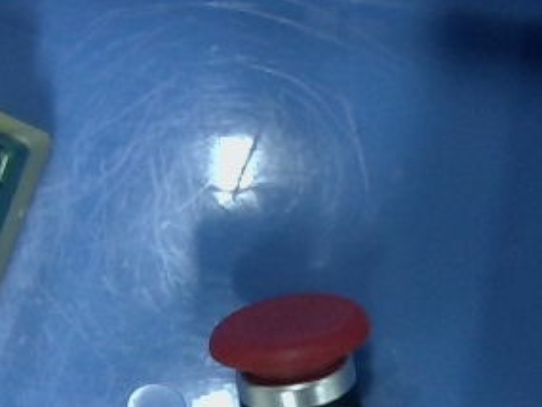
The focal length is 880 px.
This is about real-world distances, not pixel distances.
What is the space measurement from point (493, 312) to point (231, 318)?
6.4 centimetres

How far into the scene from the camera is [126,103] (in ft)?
0.684

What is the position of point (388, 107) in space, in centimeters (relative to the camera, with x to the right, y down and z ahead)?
(2.7, -2.2, 20.3)

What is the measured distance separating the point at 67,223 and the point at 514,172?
107 millimetres

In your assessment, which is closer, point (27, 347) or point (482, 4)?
point (482, 4)

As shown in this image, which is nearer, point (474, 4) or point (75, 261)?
point (474, 4)

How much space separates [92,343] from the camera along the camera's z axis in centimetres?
22.0

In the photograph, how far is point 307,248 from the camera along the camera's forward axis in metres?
0.211

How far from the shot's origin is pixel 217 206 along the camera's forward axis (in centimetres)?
21.1

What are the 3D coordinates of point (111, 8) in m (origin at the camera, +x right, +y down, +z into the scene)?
(-0.035, -0.043, 0.205)

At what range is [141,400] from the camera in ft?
0.729

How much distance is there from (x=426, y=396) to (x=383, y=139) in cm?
6.5

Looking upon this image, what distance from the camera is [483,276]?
20.8 cm

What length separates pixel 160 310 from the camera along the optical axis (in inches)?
8.56

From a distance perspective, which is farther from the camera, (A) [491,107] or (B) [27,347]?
(B) [27,347]

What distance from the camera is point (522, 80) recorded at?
19.9 cm

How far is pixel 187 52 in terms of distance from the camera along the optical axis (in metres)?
0.205

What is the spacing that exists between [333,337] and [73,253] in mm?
69

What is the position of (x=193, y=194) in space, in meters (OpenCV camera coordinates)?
(-0.018, -0.002, 0.211)

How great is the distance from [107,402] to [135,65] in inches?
3.30

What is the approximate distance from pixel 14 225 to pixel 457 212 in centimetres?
10.4
